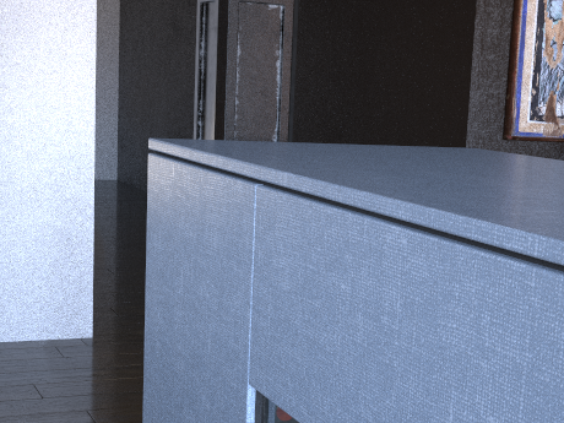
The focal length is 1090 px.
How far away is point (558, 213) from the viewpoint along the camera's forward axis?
922 mm

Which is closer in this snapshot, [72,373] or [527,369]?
[527,369]

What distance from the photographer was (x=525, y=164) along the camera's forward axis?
1.57 m

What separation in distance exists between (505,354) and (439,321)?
10 centimetres

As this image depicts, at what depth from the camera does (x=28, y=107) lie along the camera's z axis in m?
3.76

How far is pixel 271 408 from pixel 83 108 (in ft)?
8.78

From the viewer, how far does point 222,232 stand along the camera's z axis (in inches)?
55.8

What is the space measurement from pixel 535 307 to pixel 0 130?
3.19 meters

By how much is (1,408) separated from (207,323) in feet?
5.82

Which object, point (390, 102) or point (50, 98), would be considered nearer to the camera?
point (50, 98)

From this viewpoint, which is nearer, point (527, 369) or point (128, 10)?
point (527, 369)

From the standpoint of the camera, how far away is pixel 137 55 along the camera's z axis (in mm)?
9189

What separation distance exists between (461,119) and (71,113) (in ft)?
5.21

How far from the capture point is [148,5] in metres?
8.85

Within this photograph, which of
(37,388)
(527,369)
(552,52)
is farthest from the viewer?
(552,52)

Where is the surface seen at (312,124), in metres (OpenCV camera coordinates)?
(0.16, -0.46, 5.87)

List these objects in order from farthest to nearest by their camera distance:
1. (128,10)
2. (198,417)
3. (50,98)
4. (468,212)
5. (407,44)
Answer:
1. (128,10)
2. (407,44)
3. (50,98)
4. (198,417)
5. (468,212)

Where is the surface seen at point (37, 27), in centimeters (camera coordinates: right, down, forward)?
(-81, -61, 375)

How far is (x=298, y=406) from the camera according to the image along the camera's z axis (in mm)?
1186

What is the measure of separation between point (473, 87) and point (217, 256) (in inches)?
124

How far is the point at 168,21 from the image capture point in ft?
27.4

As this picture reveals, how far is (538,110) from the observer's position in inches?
176

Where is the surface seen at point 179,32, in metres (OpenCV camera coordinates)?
(-0.74, -1.30, 8.10)
